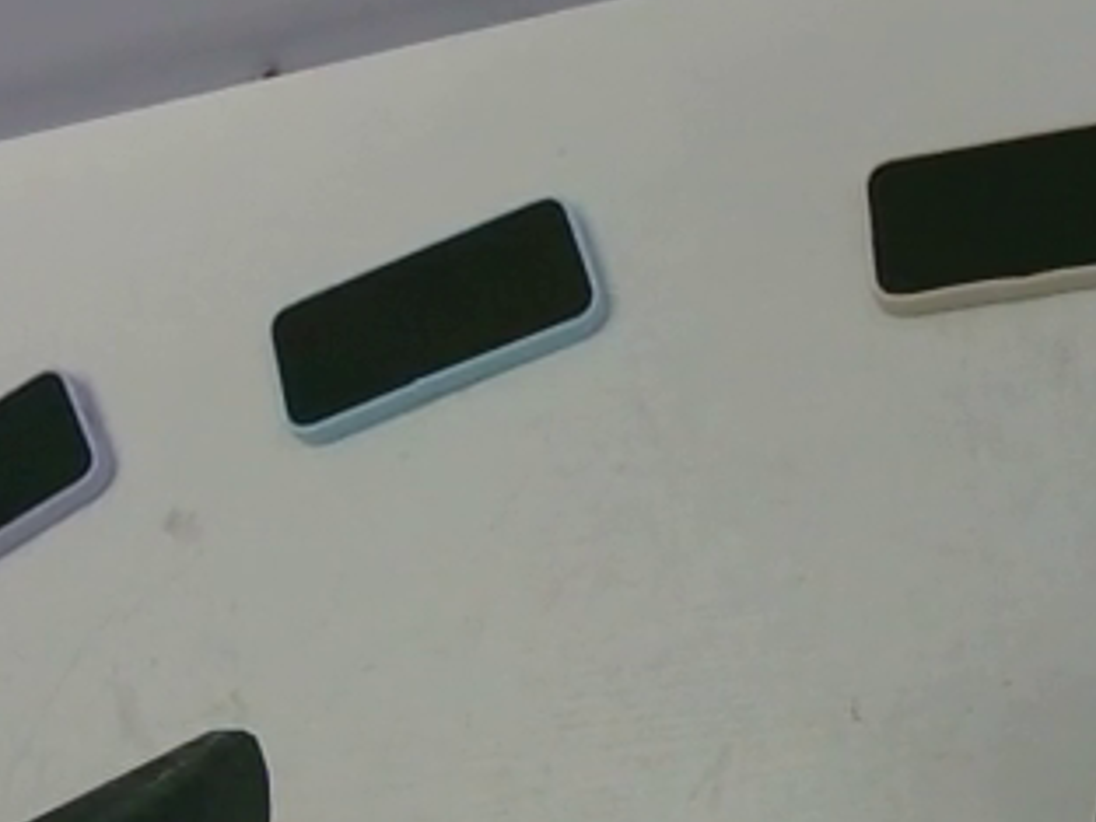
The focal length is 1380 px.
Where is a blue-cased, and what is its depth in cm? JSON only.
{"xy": [439, 316], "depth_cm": 60.4}
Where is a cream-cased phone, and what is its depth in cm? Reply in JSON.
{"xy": [1055, 204], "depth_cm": 55.3}
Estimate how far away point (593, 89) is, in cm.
65.0
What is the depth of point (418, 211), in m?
0.643
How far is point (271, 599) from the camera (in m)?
0.574
